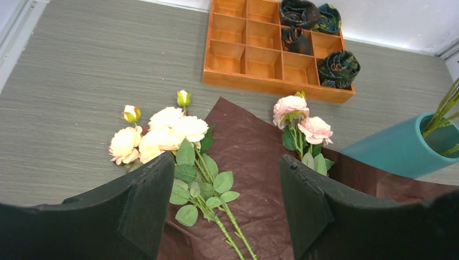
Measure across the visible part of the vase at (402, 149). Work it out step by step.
Real span ≈ 7.9 cm
Opposite edges: (393, 125), (414, 178)
Span in the image = √((414 − 393)² + (178 − 125)²) = 57 px
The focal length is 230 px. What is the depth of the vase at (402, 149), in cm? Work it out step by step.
Distance from the camera = focal length × real span ÷ span in the image = 230 × 7.9 ÷ 57 = 31.9 cm
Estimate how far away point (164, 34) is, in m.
0.553
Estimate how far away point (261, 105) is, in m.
0.522
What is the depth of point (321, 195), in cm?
8.1
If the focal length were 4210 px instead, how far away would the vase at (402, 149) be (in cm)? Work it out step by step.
Distance from the camera = focal length × real span ÷ span in the image = 4210 × 7.9 ÷ 57 = 583.5 cm
